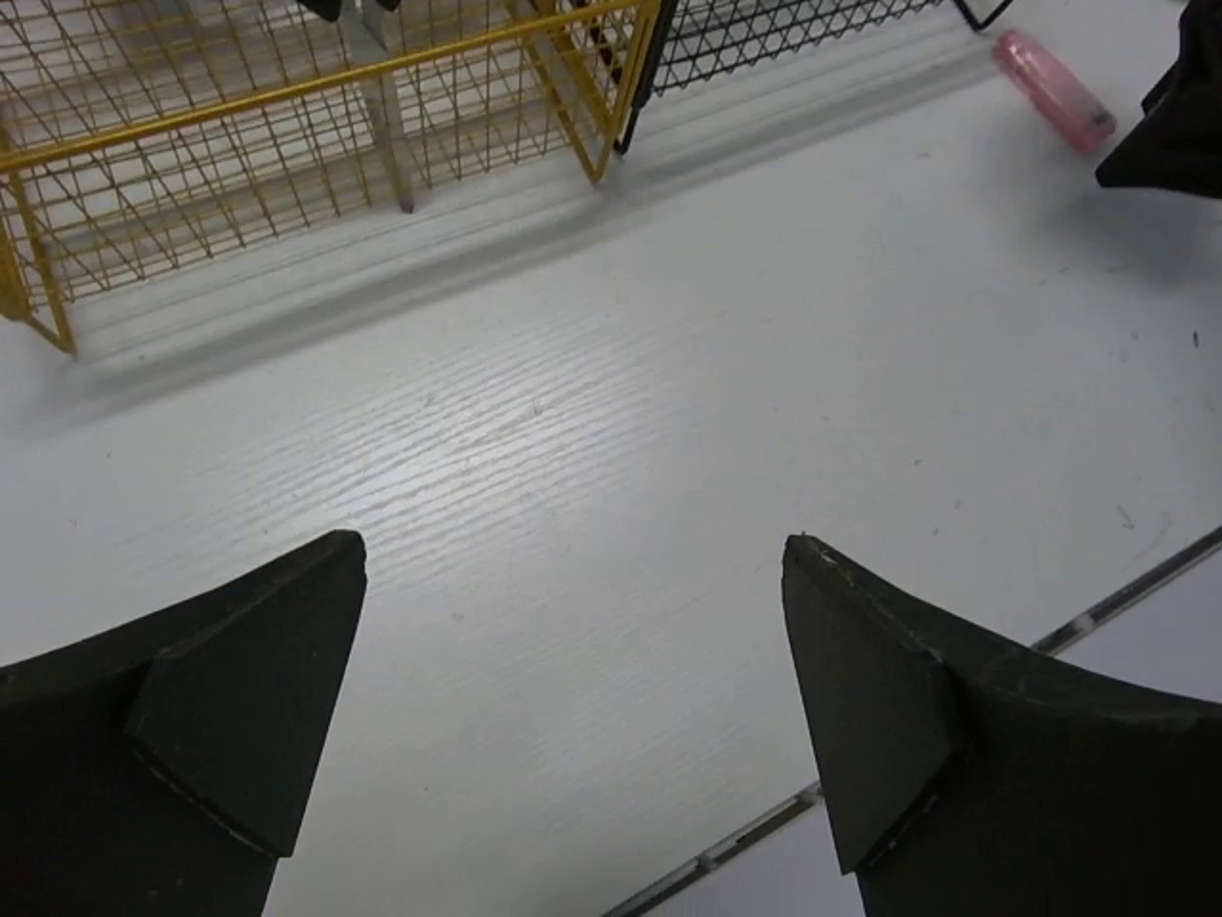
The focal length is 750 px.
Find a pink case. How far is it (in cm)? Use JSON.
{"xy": [1051, 85], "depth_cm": 42.7}
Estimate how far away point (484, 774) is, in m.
0.306
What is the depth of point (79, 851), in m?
0.071
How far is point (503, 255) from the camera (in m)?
0.361
